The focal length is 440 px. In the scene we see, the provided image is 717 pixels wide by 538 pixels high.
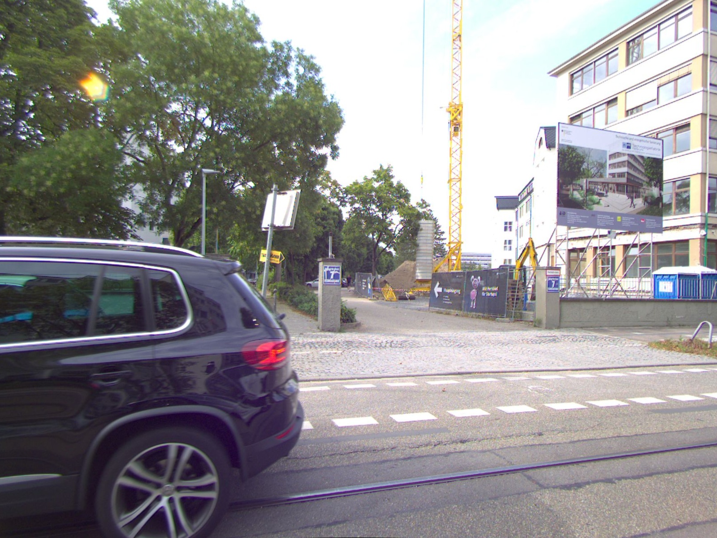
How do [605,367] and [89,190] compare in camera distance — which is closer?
[605,367]

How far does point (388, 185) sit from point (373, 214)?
379cm

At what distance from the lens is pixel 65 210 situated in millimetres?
18179

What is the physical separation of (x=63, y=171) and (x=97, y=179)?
1.00m

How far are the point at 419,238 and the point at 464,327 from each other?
25928mm

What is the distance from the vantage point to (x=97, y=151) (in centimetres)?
1513

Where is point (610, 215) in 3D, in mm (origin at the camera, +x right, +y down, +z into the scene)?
(9268, -1899, 16287)

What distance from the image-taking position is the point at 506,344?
35.8 ft

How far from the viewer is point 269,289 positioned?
2839 millimetres

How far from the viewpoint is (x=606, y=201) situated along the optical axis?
1627 cm

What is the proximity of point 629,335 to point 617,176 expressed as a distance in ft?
21.5

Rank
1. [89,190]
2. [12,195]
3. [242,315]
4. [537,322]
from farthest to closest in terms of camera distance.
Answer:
[12,195] > [89,190] > [537,322] > [242,315]

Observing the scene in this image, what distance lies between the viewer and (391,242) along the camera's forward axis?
149 feet

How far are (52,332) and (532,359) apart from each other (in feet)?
28.5

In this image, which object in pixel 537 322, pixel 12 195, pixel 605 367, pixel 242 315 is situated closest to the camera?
pixel 242 315

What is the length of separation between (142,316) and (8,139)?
758 inches

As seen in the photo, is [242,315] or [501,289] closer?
[242,315]

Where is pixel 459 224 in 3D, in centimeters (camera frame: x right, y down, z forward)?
(918, -388, 4033)

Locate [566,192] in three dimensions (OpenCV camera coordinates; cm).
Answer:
(738, -260, 1570)

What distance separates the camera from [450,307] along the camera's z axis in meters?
20.7

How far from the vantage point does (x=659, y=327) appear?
48.0 ft

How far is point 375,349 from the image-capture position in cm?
968

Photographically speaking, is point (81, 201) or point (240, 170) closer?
point (240, 170)
